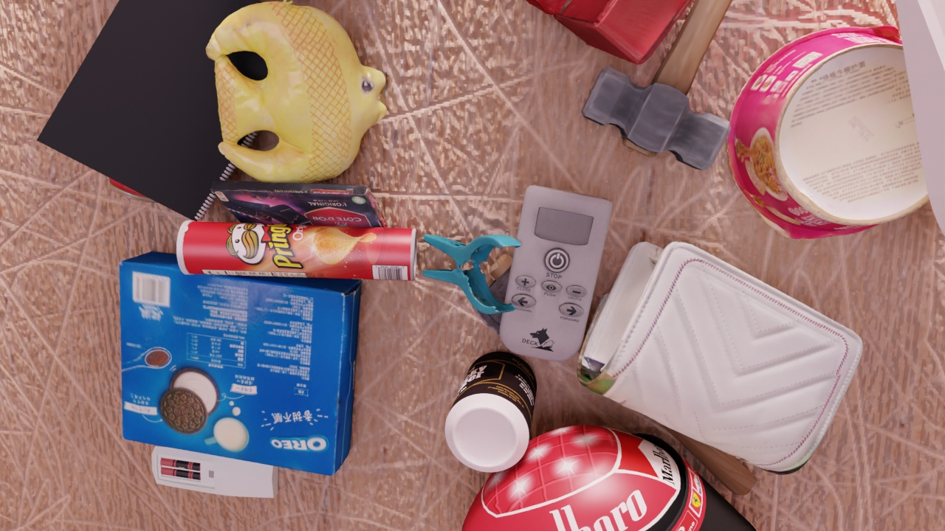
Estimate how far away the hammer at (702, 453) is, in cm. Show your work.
Edge pixels: (487, 267), (741, 495)
Real size parallel to the image plane ≈ 32.3 cm
Size in pixels = √((741 − 487)² + (495 − 267)²) = 341 px
Focal length ≈ 680 px
Distance = focal length × real size / size in pixels = 680 × 32.3 / 341 = 64.4 cm
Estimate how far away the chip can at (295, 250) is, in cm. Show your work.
Edge pixels: (176, 247), (416, 254)
Real size parallel to the image plane ≈ 22.7 cm
Size in pixels = √((416 − 176)² + (254 − 247)²) = 240 px
Distance = focal length × real size / size in pixels = 680 × 22.7 / 240 = 64.3 cm
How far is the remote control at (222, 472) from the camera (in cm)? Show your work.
Edge pixels: (152, 464), (278, 486)
Real size parallel to the image plane ≈ 14.1 cm
Size in pixels = √((278 − 152)² + (486 − 464)²) = 128 px
Distance = focal length × real size / size in pixels = 680 × 14.1 / 128 = 74.9 cm
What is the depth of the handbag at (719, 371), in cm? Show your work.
Edge pixels: (603, 298), (835, 415)
Real size parallel to the image plane ≈ 22.1 cm
Size in pixels = √((835 − 603)² + (415 − 298)²) = 260 px
Distance = focal length × real size / size in pixels = 680 × 22.1 / 260 = 57.8 cm
